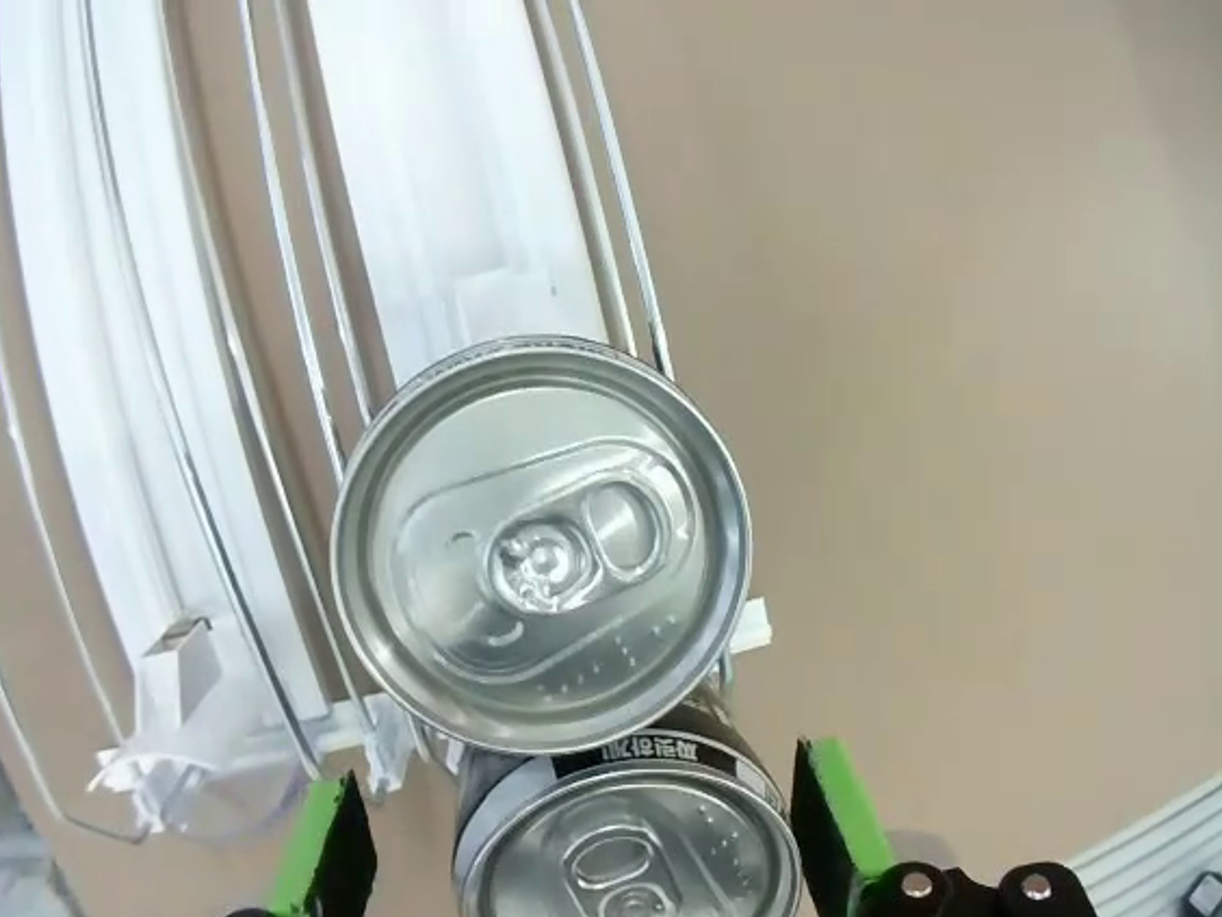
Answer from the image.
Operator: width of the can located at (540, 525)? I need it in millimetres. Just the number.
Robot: 54
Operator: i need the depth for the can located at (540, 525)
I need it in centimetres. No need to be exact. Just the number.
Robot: 10
